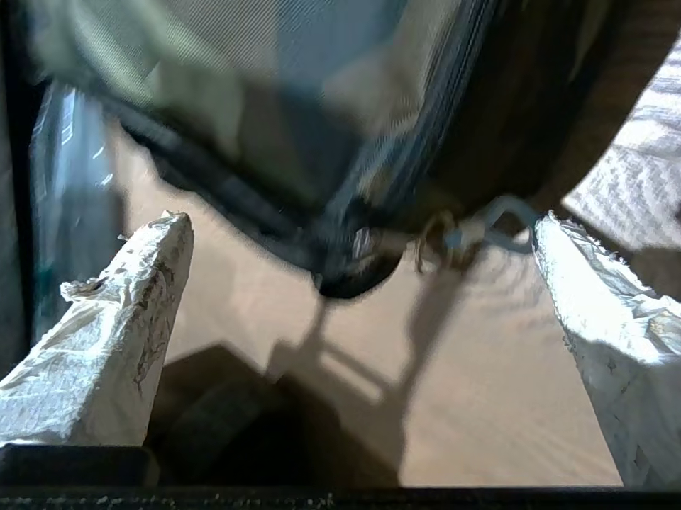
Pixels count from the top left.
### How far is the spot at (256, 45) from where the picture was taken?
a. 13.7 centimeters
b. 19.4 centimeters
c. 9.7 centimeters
b.

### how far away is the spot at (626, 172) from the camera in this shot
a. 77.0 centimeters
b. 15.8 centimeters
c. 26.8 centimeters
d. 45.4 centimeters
c.

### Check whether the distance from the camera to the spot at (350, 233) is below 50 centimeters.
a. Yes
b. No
a.

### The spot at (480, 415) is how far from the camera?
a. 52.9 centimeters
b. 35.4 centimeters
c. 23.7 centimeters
b.

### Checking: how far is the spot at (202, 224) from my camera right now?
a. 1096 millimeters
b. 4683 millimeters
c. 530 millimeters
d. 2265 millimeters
c.

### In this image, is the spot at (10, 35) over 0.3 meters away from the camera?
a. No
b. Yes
b.

